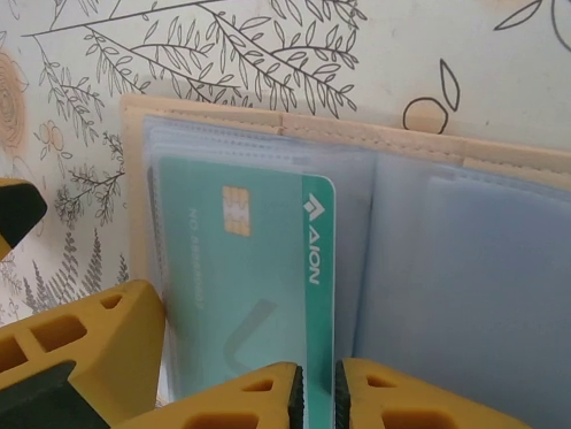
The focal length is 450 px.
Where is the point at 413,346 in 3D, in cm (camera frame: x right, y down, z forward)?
(2.7, 2.8, 9.5)

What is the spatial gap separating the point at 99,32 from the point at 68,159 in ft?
0.177

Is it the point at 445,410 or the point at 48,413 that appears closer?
the point at 445,410

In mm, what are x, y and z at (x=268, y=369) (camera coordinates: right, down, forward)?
(-3, 29, 85)

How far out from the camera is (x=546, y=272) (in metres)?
0.076

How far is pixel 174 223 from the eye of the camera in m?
0.122

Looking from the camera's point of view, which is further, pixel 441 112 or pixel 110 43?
pixel 110 43

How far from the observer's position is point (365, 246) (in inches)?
3.80

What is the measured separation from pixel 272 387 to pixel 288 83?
66mm

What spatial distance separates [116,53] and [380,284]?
11.1 cm

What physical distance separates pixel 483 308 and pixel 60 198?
172 mm

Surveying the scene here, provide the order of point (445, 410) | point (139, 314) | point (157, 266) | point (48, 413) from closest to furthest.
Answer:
point (445, 410)
point (48, 413)
point (139, 314)
point (157, 266)

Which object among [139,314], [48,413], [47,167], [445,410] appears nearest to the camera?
[445,410]

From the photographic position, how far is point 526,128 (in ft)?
0.243

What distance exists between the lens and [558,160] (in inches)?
2.82

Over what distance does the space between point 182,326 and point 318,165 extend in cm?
6.5

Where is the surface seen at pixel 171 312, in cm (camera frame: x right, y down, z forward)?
(-3.2, 2.8, 13.2)

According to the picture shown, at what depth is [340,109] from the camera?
9.8cm

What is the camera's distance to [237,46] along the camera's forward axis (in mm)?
114

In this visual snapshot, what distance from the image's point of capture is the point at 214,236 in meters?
0.114

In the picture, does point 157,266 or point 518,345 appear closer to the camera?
point 518,345

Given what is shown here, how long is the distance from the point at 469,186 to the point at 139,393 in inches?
3.62

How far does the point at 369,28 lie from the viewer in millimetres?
90
